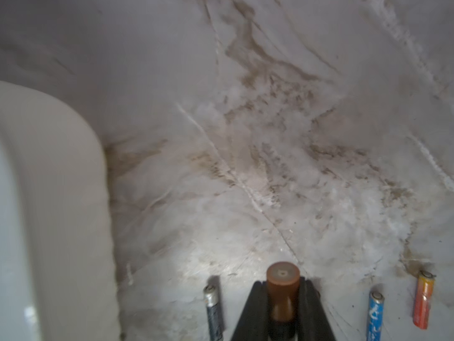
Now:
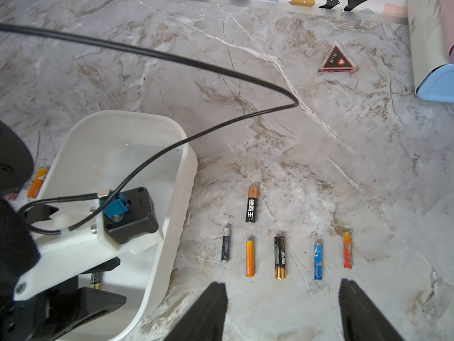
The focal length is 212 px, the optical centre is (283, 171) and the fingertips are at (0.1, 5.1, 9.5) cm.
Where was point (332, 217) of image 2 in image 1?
[402, 248]
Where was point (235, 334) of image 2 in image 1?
out of view
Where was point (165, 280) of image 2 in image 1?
out of view
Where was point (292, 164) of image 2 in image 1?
[333, 150]
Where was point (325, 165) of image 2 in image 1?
[401, 149]
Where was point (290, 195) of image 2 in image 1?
[328, 214]
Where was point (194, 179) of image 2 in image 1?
[110, 202]
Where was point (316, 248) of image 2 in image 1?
[375, 307]
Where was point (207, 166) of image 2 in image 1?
[139, 164]
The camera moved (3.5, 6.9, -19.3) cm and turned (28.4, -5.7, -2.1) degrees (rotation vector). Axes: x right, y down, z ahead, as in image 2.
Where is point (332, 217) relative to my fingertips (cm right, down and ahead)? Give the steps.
Same point in image 1: (402, 248)
Lens distortion: small
Corrected for the turn = (402, 248) rotated by (-28.4, 5.7, 2.1) degrees = (488, 435)
Disparity in y = 435 − 217 = 218 px
Pixels from centre = 435 − 171 = 264 px
Depth = (focal length × move down − pixels from centre × move ahead) ÷ disparity = (212 × 6.9 − 264 × (-19.3)) ÷ 218 = (1462.8 − (-5095.2)) ÷ 218 = 6558 ÷ 218 = 30.1 cm
Right of the camera ≈ 6.9 cm
Down from the camera ≈ 6.1 cm
Offset = (right, down, depth) − fingertips = (6.9, 6.1, 30.1) − (0.1, 5.1, 9.5) = (6.8, 1.0, 20.6) cm
Would the fingertips close on that exact spot? no
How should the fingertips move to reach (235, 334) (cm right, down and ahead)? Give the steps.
Same point in image 1: out of view, so can't triangulate
Depth by eye ≈ 26.3 cm
Right of the camera ≈ -6.0 cm
Down from the camera ≈ 18.8 cm
Offset = (right, down, depth) − fingertips = (-6.0, 18.8, 26.3) − (0.1, 5.1, 9.5) = (-6.1, 13.7, 16.8) cm
Would the fingertips close on that exact spot? no
